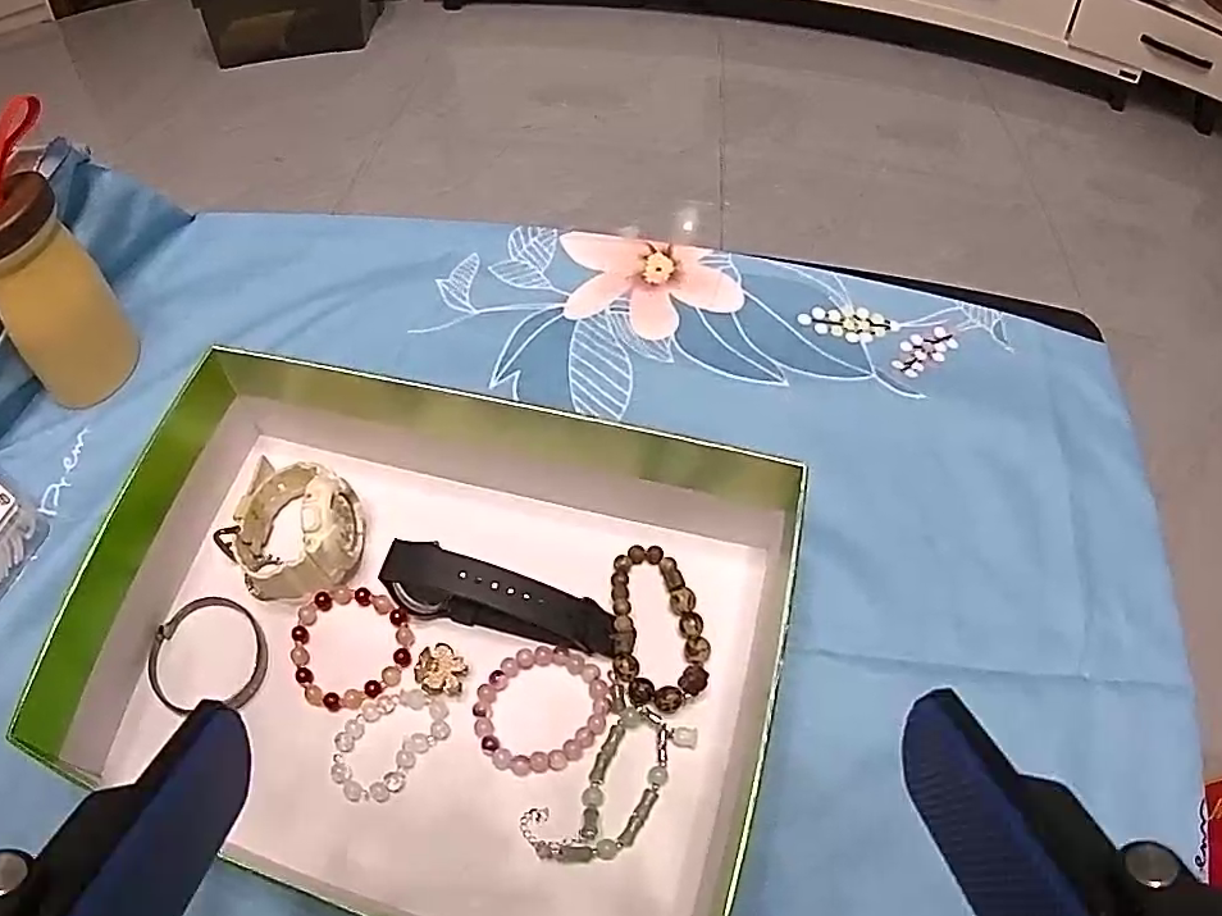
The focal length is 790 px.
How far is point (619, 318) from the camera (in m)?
0.45
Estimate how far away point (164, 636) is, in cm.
33.7
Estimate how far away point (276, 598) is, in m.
0.35
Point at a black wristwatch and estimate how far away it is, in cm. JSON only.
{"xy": [433, 583], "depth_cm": 32.8}
